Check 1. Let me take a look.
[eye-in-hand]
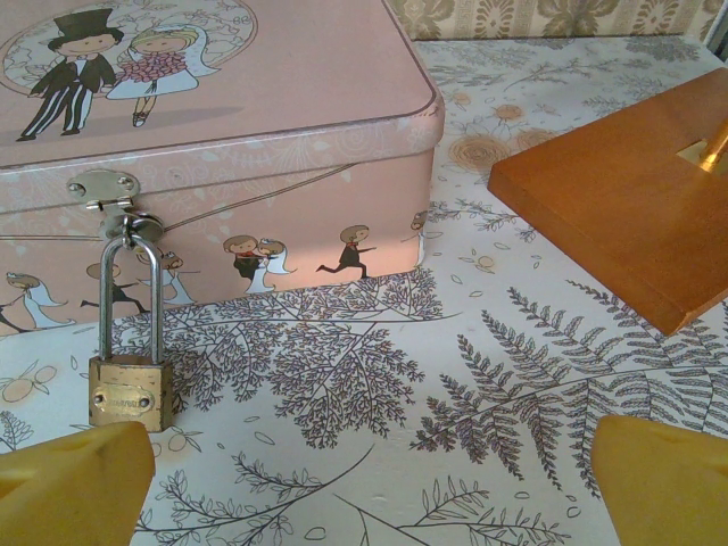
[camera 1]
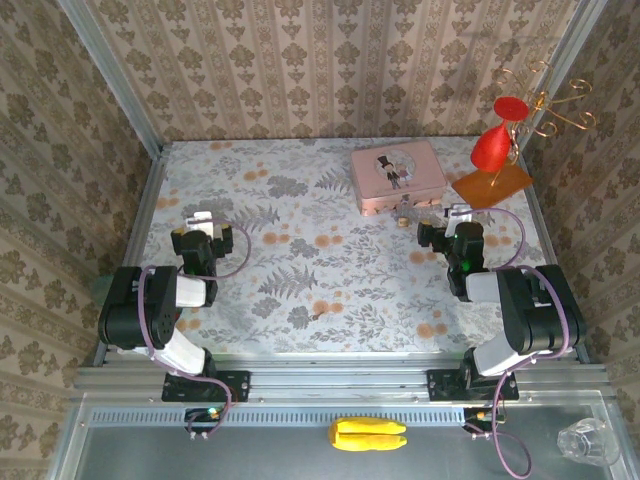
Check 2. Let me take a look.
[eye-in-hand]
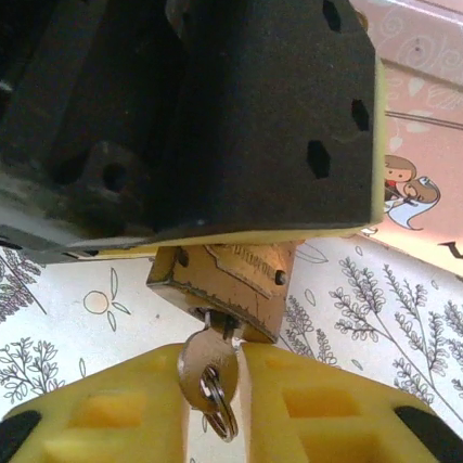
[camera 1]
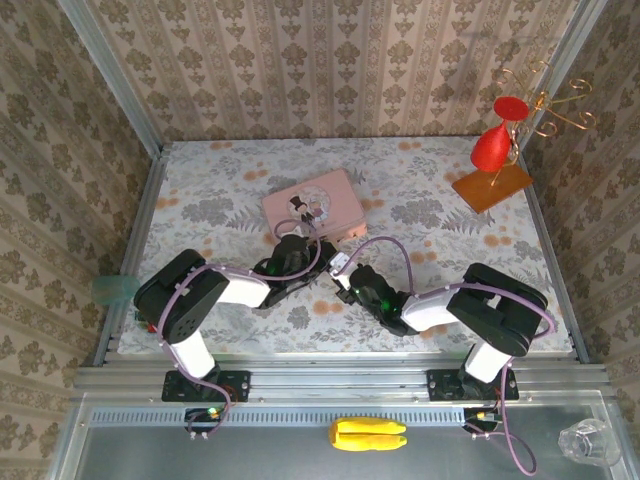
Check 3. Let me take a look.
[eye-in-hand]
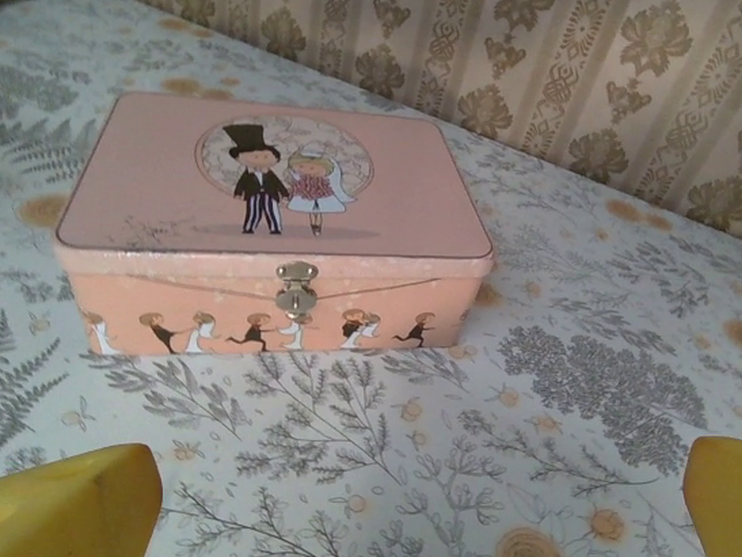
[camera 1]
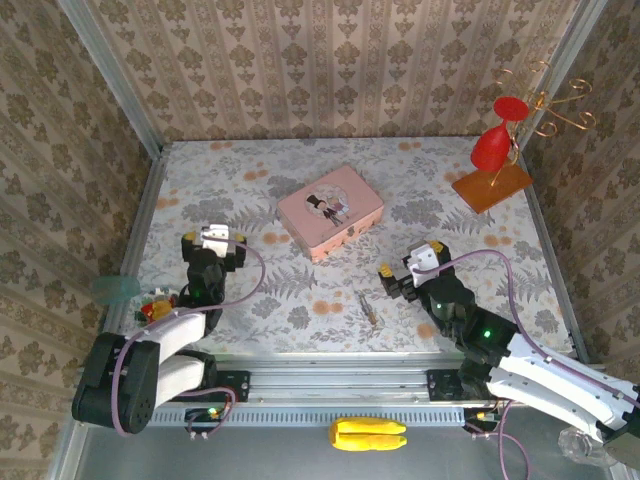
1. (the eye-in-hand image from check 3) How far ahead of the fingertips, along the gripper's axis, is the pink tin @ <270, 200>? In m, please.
0.24m.
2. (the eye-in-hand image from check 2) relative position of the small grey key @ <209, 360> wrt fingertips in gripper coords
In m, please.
0.00m left; 0.01m up; 0.01m back.
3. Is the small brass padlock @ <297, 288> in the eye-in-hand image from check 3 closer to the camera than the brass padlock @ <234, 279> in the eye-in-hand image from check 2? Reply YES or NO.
NO.
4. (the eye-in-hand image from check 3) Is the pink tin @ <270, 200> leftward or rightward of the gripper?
Left.
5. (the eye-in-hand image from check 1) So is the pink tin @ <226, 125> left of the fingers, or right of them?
Left.
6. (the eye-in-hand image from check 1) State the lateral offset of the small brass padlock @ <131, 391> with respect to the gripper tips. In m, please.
0.09m left.
